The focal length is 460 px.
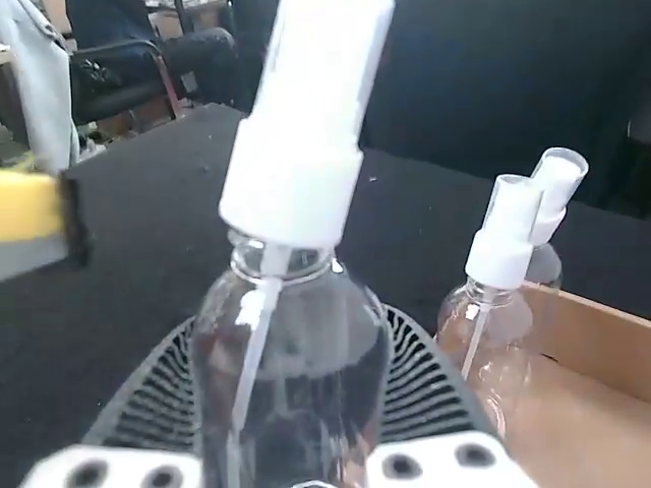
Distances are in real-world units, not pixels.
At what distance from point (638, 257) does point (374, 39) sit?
38.3cm

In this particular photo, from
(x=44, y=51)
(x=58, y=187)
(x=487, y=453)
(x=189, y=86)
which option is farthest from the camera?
(x=189, y=86)

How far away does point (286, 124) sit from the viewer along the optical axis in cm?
8.4

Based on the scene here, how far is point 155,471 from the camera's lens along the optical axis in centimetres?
7.5

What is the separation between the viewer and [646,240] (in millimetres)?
387

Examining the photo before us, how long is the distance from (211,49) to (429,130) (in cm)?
151.7

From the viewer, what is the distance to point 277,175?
0.09 meters

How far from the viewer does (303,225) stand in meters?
0.09

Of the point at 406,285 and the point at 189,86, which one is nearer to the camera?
the point at 406,285

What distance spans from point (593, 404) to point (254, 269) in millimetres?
262

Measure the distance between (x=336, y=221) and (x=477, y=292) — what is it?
12.7cm

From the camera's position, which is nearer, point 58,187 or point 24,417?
point 58,187

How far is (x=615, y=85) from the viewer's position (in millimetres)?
524

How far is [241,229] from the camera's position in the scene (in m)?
0.09

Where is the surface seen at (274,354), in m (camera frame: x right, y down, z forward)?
(-0.009, 0.023, 0.096)

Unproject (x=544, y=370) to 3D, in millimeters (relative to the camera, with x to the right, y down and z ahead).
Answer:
(143, 82, 292)

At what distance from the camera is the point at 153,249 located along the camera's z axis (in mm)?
441

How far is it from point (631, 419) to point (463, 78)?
0.47 metres

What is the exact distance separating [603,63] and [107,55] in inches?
64.98

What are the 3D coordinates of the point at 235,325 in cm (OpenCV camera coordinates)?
(-1.8, 1.8, 9.8)

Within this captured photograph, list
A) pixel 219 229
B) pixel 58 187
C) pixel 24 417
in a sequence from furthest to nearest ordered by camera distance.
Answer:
pixel 219 229 > pixel 24 417 > pixel 58 187

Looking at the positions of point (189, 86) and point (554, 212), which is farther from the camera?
point (189, 86)

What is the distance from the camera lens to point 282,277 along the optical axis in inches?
3.74
